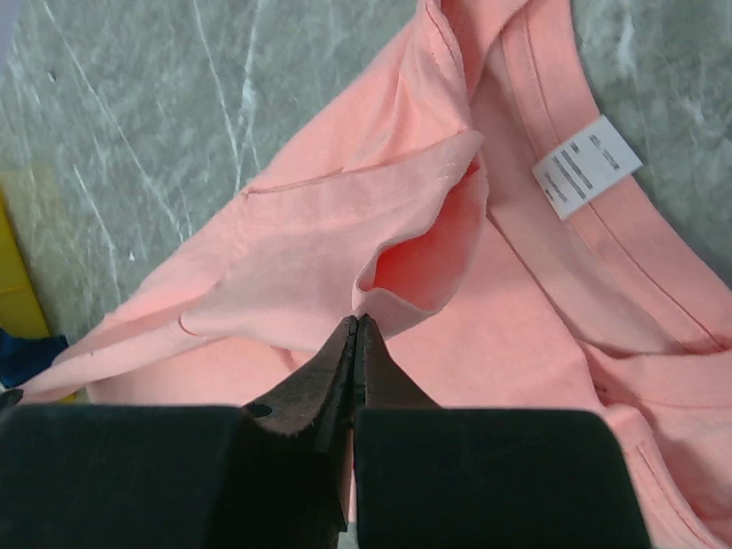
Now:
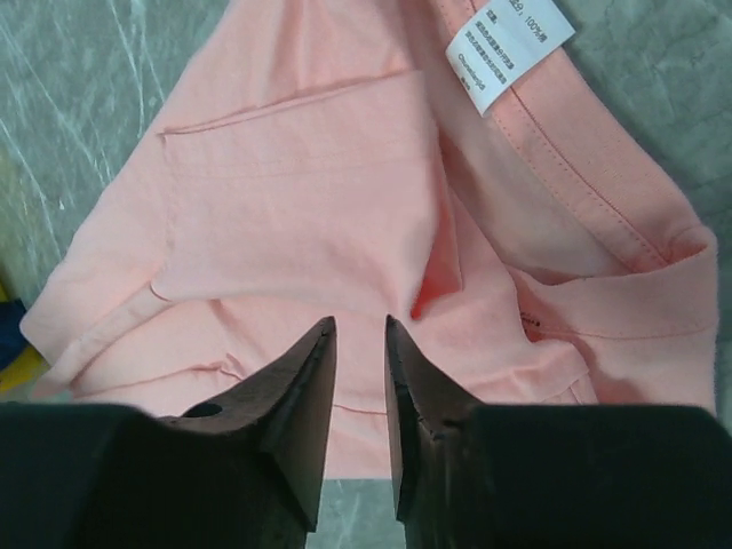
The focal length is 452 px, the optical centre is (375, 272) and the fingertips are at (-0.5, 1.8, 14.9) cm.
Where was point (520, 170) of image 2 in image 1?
[594, 265]
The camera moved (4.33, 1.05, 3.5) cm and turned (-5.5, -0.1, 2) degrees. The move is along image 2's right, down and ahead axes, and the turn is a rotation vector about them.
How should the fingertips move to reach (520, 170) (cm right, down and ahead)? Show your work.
Same point in image 1: (594, 265)
Lens distortion: small
Corrected for the turn = (594, 265) rotated by (5.5, 0.1, -2) degrees = (595, 214)
Parallax in x = 595 - 520 = 75 px
Pixels from centre = 595 - 375 = 220 px
Depth = (focal length * move right - pixels from centre * move ahead) / parallax = (452 * 4.33 - 220 * 3.5) / 75 = (1957.16 - 770) / 75 = 1187.16 / 75 = 15.8 cm
Right of the camera = (x - centre x) * depth / focal length = (520 - 375) * 15.8 / 452 = 5.1 cm
Down from the camera = (y - centre y) * depth / focal length = (170 - 272) * 15.8 / 452 = -3.6 cm
From the fingertips = (right, down, depth) - fingertips = (5.1, -3.6, 15.8) - (-0.5, 1.8, 14.9) = (5.6, -5.4, 0.9) cm
Between the fingers? no
